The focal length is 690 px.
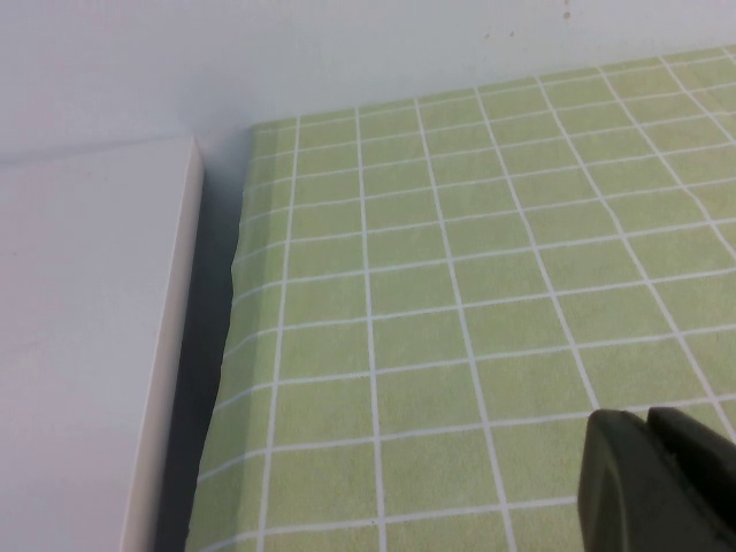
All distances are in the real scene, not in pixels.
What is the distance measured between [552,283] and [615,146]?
5.48 inches

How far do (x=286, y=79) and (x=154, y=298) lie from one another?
8.52 inches

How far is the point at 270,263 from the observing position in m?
0.406

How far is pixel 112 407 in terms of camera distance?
1.101ft

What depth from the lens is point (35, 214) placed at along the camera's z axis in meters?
0.489

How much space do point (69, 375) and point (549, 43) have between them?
1.362ft

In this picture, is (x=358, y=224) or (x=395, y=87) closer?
(x=358, y=224)

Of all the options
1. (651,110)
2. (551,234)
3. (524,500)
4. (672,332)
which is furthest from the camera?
(651,110)

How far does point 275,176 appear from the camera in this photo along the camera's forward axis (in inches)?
18.89

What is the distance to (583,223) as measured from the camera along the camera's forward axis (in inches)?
15.41

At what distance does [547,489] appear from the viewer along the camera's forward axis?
0.270 m

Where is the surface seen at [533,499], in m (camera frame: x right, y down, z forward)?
(0.063, 0.085, 0.267)

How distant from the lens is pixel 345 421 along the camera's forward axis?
30.9 centimetres

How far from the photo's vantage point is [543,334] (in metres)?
0.333

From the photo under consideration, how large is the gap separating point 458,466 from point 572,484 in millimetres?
45

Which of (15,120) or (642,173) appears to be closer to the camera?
(642,173)

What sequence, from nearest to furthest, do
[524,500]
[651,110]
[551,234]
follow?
[524,500] < [551,234] < [651,110]

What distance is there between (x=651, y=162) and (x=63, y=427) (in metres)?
0.362

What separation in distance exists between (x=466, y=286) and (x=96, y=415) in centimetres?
19.6

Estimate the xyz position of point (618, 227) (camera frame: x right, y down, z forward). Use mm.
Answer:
(138, -29, 385)

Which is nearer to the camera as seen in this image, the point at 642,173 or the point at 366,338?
the point at 366,338

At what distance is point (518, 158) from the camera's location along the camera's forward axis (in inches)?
17.87

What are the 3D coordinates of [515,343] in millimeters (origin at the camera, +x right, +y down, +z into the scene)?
(70, 31, 331)
